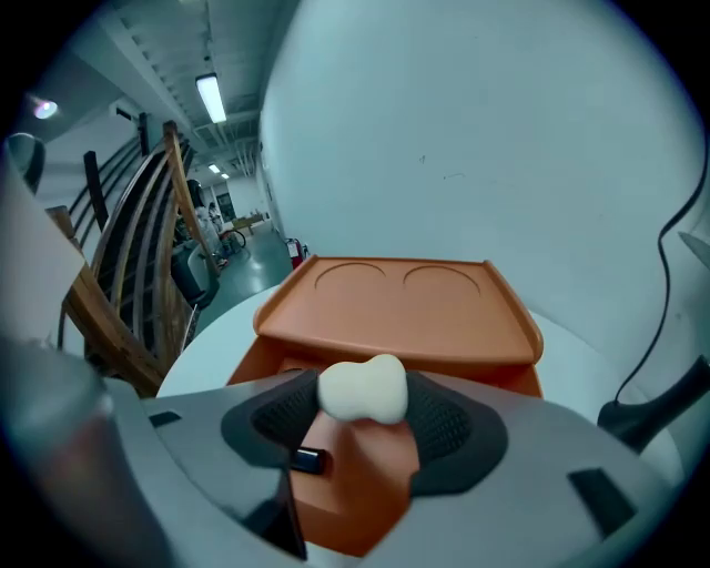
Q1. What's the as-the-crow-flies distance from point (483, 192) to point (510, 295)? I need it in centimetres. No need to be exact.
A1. 20 cm.

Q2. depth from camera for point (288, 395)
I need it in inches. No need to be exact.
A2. 3 in.

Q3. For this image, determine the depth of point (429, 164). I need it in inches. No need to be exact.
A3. 11 in.

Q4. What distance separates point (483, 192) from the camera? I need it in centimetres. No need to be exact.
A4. 22 cm.

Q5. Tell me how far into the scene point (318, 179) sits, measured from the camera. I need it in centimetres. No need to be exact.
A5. 76 cm.

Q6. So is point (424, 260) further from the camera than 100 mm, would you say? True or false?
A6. True.

